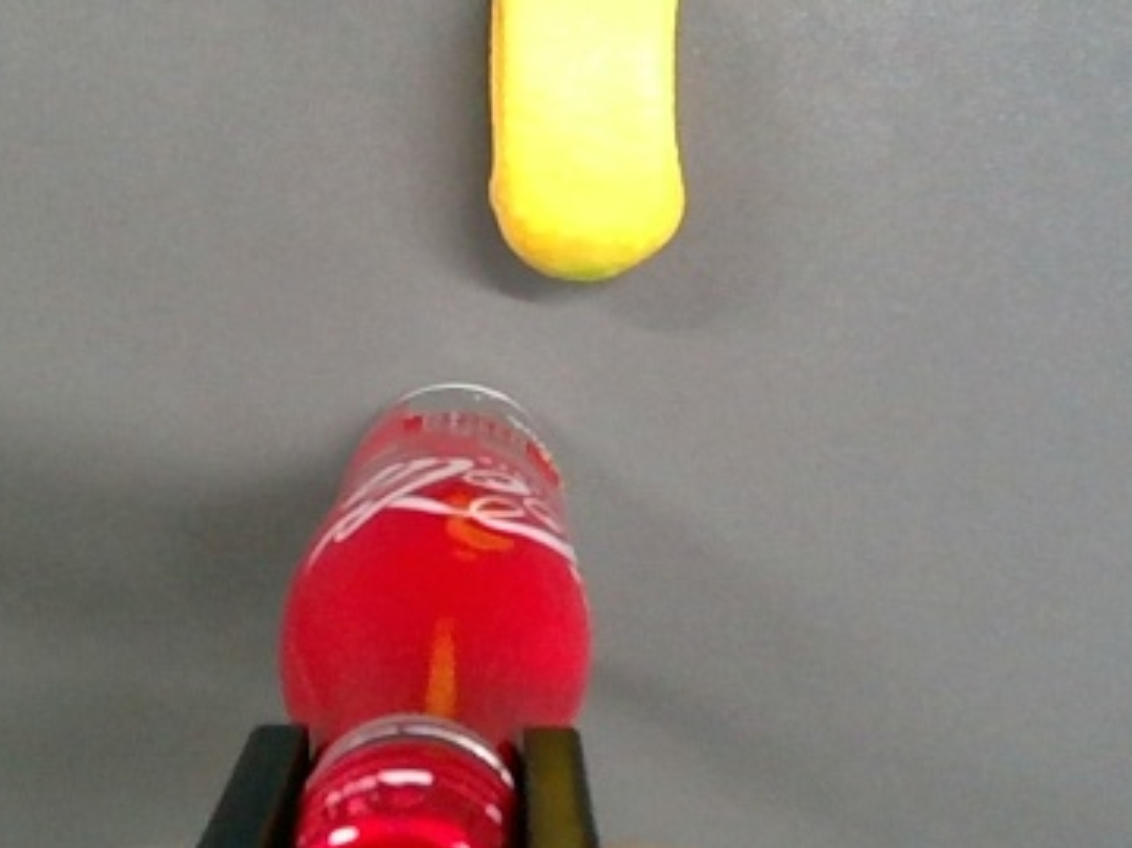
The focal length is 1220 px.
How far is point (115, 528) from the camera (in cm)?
30.6
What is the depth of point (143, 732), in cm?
31.5
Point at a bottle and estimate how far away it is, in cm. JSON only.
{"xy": [436, 644], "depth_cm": 16.7}
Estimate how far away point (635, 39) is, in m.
0.242
